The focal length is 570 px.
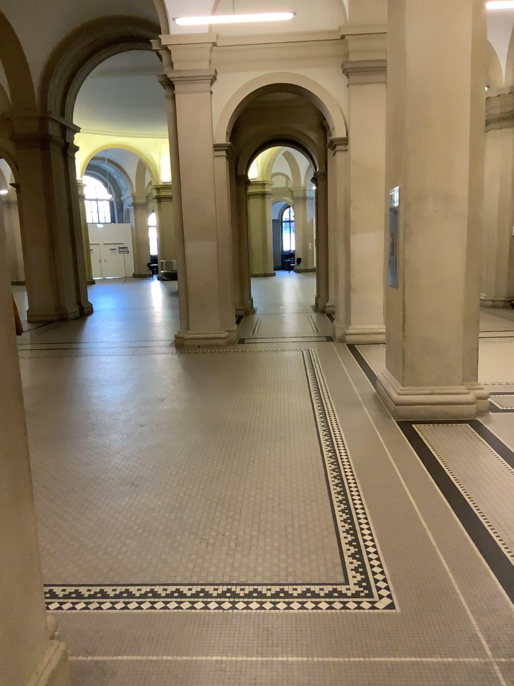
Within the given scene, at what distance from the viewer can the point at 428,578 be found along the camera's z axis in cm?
270

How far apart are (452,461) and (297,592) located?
1.92m

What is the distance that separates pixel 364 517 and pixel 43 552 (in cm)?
179

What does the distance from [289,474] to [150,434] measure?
146cm

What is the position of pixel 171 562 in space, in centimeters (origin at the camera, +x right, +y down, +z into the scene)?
(-43, 117, 292)

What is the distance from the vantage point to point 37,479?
13.1ft

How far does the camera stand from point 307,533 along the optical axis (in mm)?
3170

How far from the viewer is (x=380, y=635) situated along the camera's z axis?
7.68ft

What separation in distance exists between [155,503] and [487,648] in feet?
6.77

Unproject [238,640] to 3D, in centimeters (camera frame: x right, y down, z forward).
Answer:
(-7, 125, 234)

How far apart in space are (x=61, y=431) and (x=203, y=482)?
1.73 m

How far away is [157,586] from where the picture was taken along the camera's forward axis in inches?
107

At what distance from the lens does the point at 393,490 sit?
3662 mm

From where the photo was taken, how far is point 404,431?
476 centimetres

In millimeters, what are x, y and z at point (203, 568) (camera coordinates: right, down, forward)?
(-264, 1172, 2867)

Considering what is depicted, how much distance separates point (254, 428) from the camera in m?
4.95

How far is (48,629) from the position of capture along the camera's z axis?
204 centimetres
